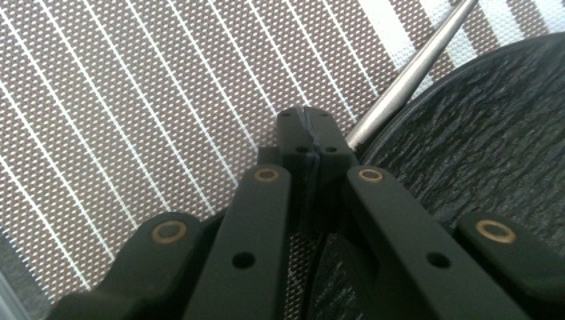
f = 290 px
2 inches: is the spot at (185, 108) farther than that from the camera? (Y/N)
Y

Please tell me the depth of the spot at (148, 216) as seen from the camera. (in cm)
about 10.1 centimetres

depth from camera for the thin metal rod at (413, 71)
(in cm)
about 11.1 centimetres

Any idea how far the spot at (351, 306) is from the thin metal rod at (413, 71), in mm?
about 88 millimetres

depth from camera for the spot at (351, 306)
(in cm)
about 9.5 centimetres

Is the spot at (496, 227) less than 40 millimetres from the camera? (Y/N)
N

